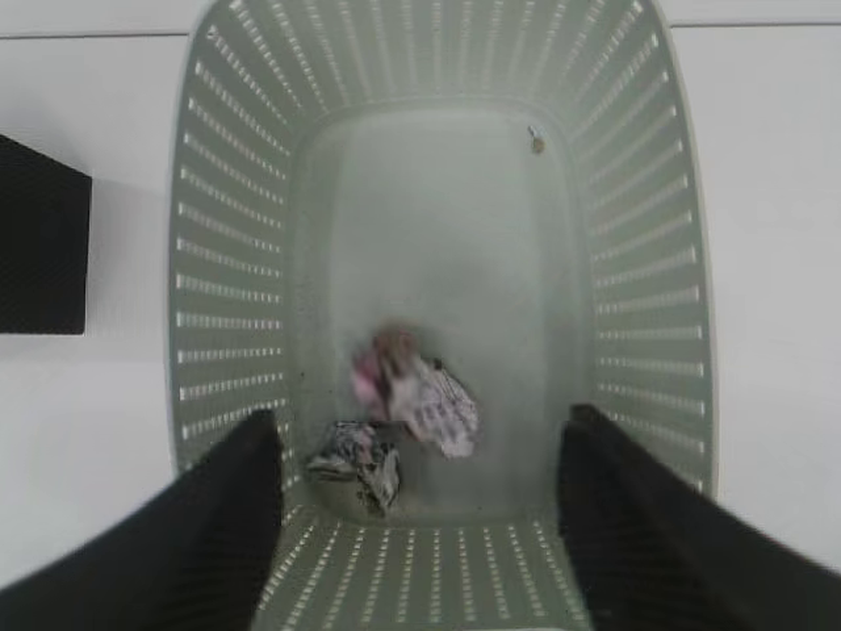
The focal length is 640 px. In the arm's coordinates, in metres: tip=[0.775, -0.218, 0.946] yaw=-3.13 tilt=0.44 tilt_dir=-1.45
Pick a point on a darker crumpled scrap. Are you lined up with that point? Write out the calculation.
Darker crumpled scrap: at (356, 460)
Where the gripper would land: (429, 353)
Gap right in the image ~ -0.029 m
Gap up in the image ~ -0.041 m
Image right, in the arm's axes = (cos(yaw), sin(yaw)) = (cos(-3.13), sin(-3.13)) = (-1.000, -0.012)
Image up, in the arm's axes = (-sin(yaw), cos(yaw)) = (0.012, -1.000)
Move = gap right * image right + gap up * image up = -0.029 * (-1.000, -0.012) + (-0.041) * (0.012, -1.000) = (0.029, 0.041) m
New position = tip + move = (0.775, -0.218) + (0.029, 0.041) = (0.804, -0.177) m
Distance to move = sqrt(0.029**2 + 0.041**2) = 0.050 m
Lined up (within 0.02 m)? 0.050 >= 0.02, so no
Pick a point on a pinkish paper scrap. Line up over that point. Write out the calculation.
Pinkish paper scrap: at (414, 395)
Where the gripper would land: (429, 353)
Gap right in the image ~ -0.006 m
Gap up in the image ~ -0.016 m
Image right, in the arm's axes = (cos(yaw), sin(yaw)) = (cos(-3.13), sin(-3.13)) = (-1.000, -0.012)
Image up, in the arm's axes = (-sin(yaw), cos(yaw)) = (0.012, -1.000)
Move = gap right * image right + gap up * image up = -0.006 * (-1.000, -0.012) + (-0.016) * (0.012, -1.000) = (0.006, 0.016) m
New position = tip + move = (0.775, -0.218) + (0.006, 0.016) = (0.781, -0.202) m
Distance to move = sqrt(0.006**2 + 0.016**2) = 0.017 m
Lined up already (within 0.02 m)? 0.017 < 0.02, so yes
